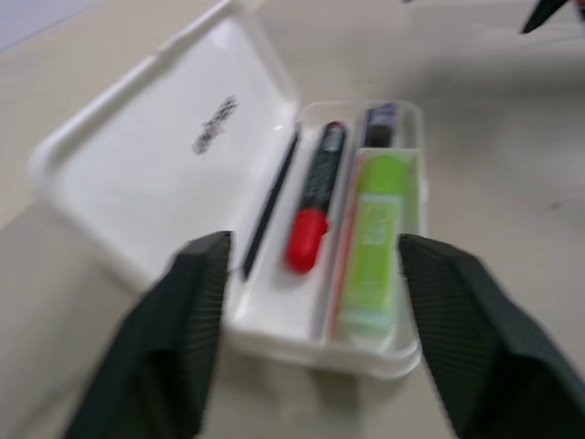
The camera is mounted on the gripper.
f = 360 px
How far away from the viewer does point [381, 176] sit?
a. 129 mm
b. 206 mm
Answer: b. 206 mm
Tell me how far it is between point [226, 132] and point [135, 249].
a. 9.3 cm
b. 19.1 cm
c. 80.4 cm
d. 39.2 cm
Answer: a. 9.3 cm
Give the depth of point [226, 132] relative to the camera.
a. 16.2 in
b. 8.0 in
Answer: b. 8.0 in
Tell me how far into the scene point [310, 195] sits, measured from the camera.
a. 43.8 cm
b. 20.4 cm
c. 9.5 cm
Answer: b. 20.4 cm
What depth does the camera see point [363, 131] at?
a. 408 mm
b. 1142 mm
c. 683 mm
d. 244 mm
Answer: d. 244 mm
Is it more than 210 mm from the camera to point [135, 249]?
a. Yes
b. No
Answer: b. No
